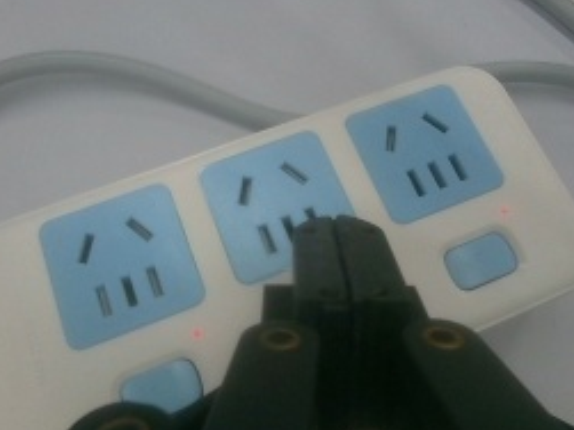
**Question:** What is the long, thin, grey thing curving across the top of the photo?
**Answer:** It is a grey cable.

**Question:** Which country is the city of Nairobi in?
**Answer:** Nairobi is in Kenya.

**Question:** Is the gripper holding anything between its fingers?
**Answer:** No, nothing visible.

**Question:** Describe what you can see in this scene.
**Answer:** A white power strip with blue socket panels and blue switches lies at an angle on a pale surface. A grey cable runs behind it. Dark gripper jaws reach in from the bottom of the view, in front of part of the strip.

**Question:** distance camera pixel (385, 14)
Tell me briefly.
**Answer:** Looking through the camera, pixel (385, 14) is about 19.1 centimetres away.

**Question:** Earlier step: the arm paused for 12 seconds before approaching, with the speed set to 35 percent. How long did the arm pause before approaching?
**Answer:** 12 seconds

